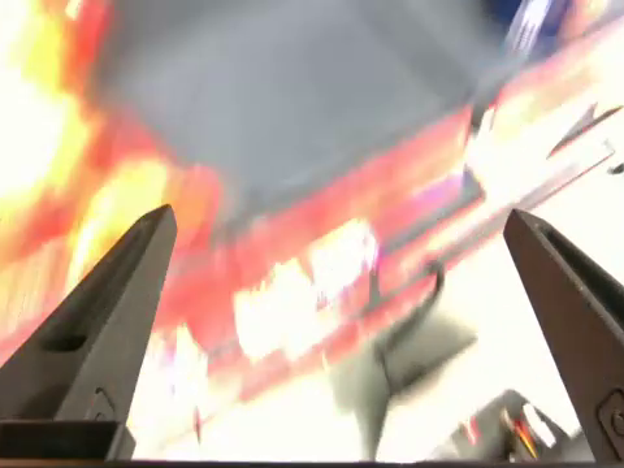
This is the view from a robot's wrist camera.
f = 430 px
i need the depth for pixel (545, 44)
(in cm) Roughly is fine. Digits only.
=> 27
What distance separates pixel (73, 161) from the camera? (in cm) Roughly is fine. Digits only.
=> 19
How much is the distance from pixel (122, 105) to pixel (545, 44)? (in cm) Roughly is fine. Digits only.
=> 26
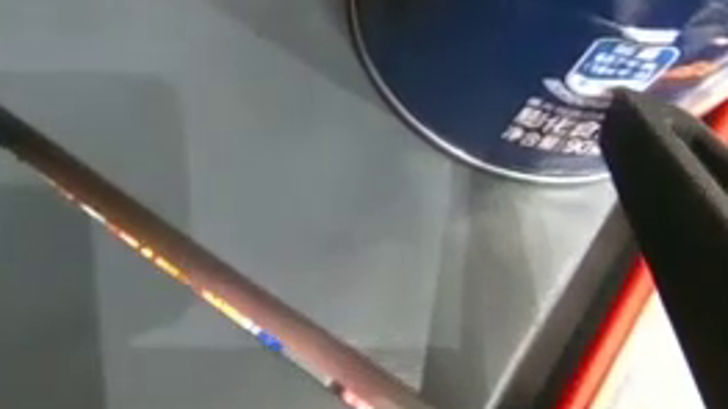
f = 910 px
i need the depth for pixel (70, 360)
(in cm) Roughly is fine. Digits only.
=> 14
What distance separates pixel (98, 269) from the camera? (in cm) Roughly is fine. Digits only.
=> 15
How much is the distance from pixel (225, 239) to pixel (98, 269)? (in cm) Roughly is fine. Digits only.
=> 2
